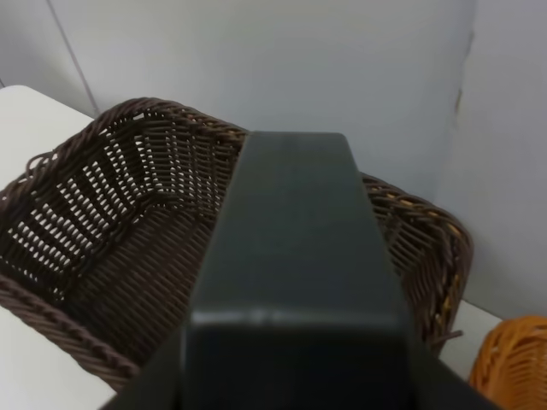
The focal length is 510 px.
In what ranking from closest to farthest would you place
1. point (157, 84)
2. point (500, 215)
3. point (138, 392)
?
1. point (138, 392)
2. point (500, 215)
3. point (157, 84)

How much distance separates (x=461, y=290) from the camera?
0.289 meters

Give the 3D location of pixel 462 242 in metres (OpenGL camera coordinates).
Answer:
(0.113, -0.020, -0.307)

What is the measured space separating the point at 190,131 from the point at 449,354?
1.116 ft

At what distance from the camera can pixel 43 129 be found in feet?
1.944

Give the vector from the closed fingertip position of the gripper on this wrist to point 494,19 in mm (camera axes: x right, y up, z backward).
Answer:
(101, 121, -129)

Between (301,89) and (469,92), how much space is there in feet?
0.412

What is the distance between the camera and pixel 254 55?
382 millimetres

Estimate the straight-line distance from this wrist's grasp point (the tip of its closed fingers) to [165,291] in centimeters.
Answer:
29.7

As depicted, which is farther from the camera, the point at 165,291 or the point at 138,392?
the point at 165,291

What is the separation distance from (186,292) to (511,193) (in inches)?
9.41

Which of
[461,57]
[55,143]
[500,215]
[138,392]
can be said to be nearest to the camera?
[138,392]

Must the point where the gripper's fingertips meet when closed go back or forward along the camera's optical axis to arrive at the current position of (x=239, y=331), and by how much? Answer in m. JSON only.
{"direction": "back", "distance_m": 0.045}

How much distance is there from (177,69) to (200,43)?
2.14 inches

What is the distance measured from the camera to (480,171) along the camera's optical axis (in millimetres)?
307

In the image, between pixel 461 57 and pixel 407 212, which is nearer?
pixel 461 57

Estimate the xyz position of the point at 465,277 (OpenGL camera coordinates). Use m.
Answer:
(0.110, -0.039, -0.297)

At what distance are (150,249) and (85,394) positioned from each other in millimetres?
352

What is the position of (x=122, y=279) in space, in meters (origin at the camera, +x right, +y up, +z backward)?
(-0.120, -0.057, -0.414)

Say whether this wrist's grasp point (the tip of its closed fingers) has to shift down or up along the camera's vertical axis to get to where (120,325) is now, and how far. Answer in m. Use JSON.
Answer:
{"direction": "down", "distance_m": 0.057}

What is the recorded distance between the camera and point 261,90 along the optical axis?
0.398 m

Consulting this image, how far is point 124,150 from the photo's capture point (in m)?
0.432

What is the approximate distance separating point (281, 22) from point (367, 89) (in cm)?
7.5

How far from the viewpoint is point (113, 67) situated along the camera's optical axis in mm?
543

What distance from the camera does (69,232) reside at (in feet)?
1.342

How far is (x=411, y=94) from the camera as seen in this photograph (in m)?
0.308

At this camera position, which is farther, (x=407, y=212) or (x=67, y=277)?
(x=67, y=277)
